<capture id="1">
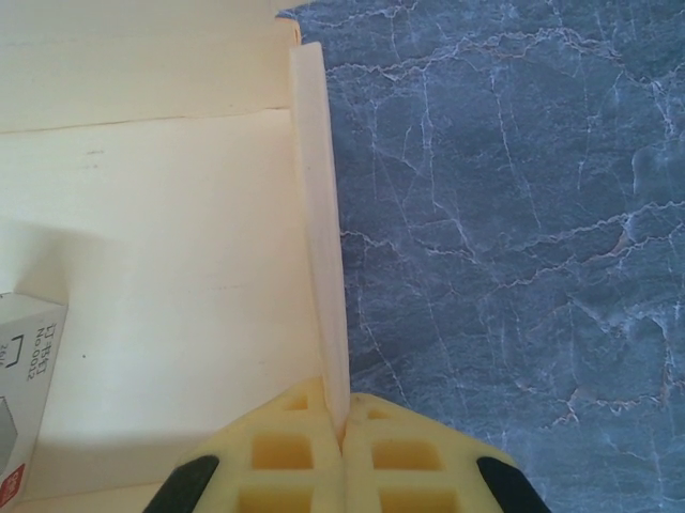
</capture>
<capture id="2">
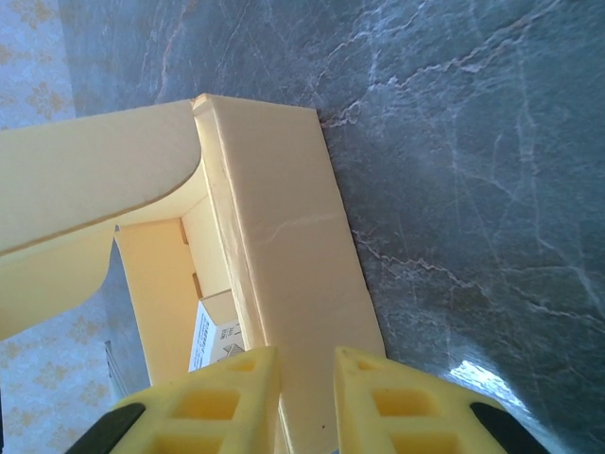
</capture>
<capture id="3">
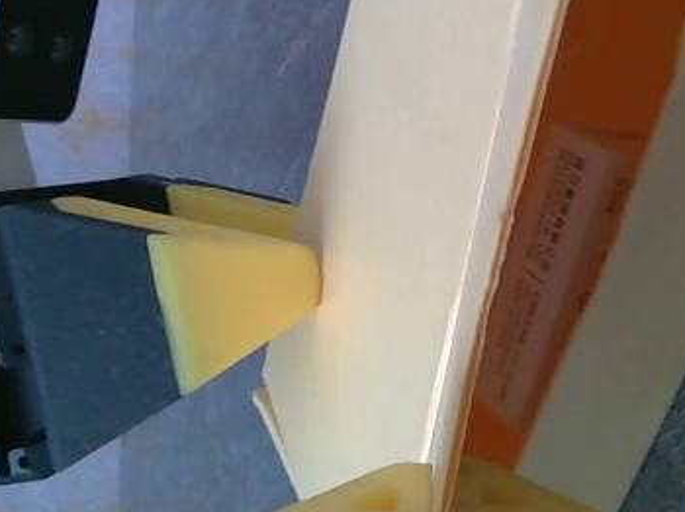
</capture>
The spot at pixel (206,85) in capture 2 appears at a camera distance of 19 centimeters.
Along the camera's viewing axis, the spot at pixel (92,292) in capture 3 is 17 centimeters out.
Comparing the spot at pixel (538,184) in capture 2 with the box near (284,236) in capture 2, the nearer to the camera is the spot at pixel (538,184) in capture 2.
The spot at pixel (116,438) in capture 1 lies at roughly 11 centimeters from the camera.
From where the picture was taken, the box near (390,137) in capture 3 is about 15 centimeters away.
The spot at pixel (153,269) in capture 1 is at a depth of 12 centimeters.
